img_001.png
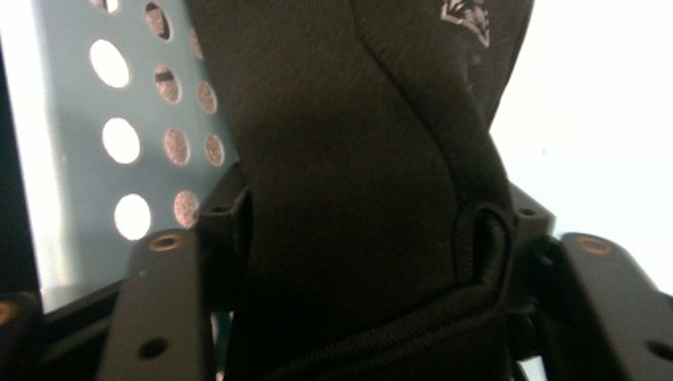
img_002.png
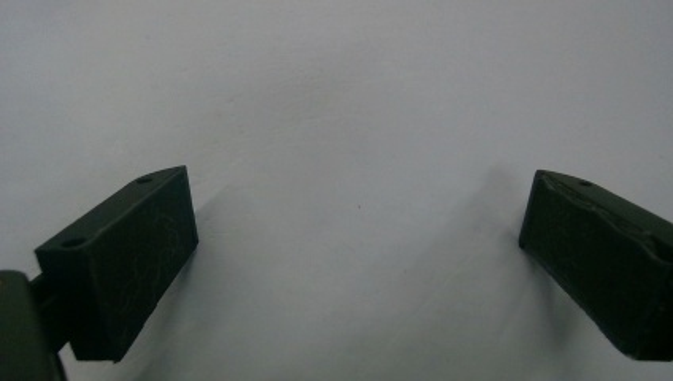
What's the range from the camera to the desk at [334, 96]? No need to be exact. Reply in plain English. The camera is 120 mm from the desk at [334, 96].
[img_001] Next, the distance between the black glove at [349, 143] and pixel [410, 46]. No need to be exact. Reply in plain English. Looks like 24 mm.
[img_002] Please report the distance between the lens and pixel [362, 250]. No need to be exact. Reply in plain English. Roughly 97 mm.
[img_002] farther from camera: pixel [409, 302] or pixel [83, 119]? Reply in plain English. That would be pixel [83, 119].
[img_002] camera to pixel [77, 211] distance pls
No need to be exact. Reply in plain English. The depth is 100 mm.
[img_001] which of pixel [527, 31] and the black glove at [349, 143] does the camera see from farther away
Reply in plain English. I think pixel [527, 31].
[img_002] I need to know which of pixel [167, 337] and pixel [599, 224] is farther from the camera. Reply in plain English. Pixel [167, 337] is further.
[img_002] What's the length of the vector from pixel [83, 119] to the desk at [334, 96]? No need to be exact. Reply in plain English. That's roughly 84 mm.
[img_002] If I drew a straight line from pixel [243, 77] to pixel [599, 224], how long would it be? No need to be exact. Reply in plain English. I get 111 mm.
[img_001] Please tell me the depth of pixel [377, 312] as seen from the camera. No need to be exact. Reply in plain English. It's roughly 75 mm from the lens.
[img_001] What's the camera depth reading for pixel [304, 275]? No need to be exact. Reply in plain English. The depth is 75 mm.
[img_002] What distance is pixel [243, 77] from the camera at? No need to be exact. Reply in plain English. Maybe 122 mm.
